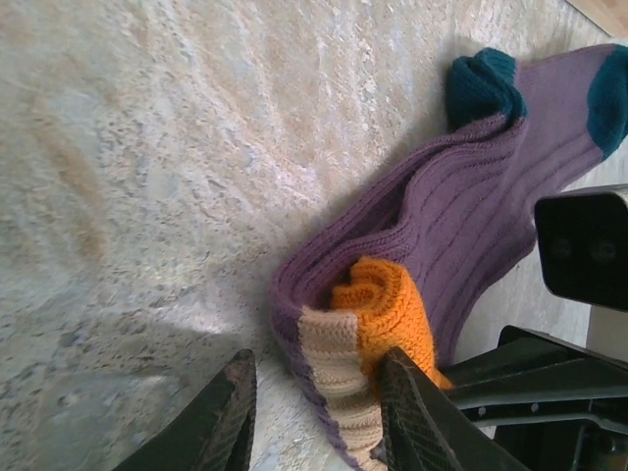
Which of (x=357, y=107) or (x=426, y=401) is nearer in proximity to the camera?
(x=426, y=401)

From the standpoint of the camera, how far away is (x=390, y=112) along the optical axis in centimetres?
12.5

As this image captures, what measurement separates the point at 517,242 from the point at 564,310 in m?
0.179

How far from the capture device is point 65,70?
0.213ft

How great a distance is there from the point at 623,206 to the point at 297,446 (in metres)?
0.129

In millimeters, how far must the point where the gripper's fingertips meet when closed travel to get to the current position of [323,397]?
8

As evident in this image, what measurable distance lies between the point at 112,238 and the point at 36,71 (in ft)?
0.100

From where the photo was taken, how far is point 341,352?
3.42 inches

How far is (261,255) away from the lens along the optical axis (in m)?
0.097

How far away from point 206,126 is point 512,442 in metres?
0.147

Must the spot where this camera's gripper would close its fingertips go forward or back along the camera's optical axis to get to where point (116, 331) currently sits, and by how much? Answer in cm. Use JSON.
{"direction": "back", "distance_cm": 2.0}

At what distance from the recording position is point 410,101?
0.434ft

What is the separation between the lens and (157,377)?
8.2 centimetres

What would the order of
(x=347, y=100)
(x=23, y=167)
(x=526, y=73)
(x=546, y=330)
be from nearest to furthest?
(x=23, y=167) < (x=347, y=100) < (x=526, y=73) < (x=546, y=330)

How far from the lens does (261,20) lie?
89 millimetres

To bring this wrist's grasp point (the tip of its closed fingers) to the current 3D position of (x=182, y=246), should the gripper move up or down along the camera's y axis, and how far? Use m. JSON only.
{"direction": "up", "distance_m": 0.031}

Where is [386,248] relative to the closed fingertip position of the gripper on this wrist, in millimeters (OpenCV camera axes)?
(20, -30, 14)

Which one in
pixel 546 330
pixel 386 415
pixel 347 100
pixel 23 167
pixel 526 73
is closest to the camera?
pixel 23 167

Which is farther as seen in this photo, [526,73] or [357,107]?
[526,73]

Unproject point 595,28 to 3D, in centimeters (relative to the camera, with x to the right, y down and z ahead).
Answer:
(19.9, -14.7, 26.8)

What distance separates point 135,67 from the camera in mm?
72

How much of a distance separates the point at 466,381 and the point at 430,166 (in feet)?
0.242

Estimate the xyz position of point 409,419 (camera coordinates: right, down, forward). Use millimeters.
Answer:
(17, 32, 68)

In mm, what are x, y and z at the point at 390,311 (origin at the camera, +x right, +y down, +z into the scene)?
(18, 17, 88)

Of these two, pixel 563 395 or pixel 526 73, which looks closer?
pixel 563 395

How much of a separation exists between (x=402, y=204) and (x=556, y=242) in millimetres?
77

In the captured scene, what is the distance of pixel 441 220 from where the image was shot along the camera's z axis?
0.445ft
